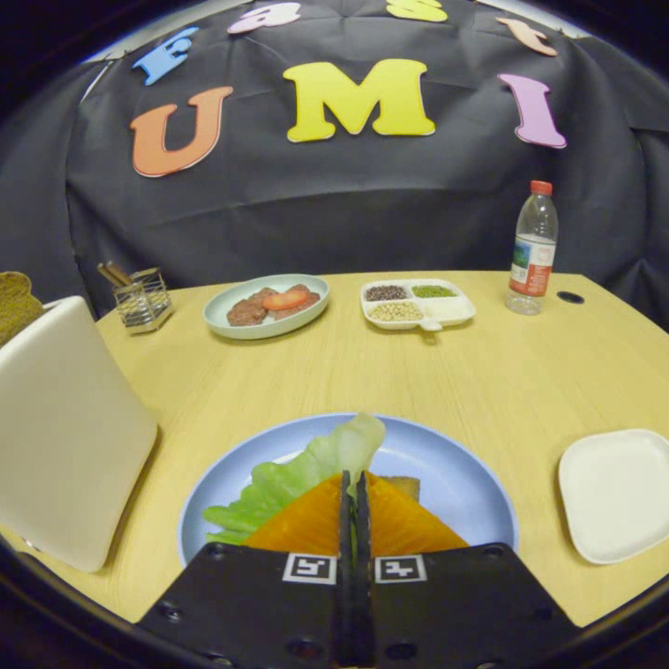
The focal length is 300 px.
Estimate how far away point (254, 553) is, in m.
0.061
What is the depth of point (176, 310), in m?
0.496
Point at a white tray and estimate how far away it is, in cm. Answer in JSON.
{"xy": [447, 310], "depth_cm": 41.2}
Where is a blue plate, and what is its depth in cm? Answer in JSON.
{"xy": [464, 495], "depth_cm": 16.5}
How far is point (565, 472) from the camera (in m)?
0.172
